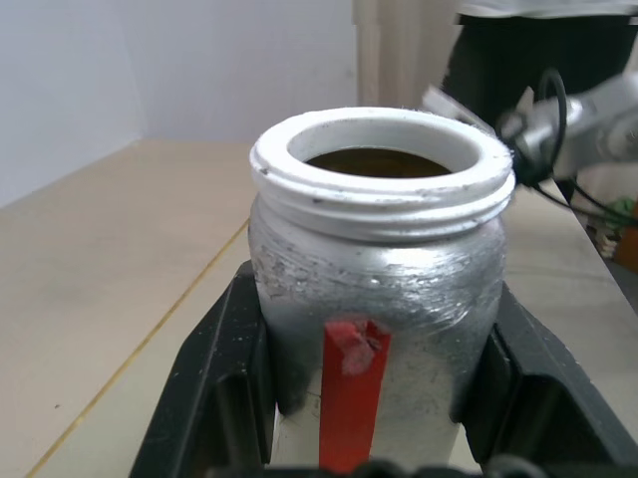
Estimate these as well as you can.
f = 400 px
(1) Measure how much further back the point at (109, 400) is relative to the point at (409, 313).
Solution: About 0.210 m.
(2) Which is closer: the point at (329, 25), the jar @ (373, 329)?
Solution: The jar @ (373, 329) is closer to the camera.
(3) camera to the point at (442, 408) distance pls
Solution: It's roughly 0.068 m from the lens.
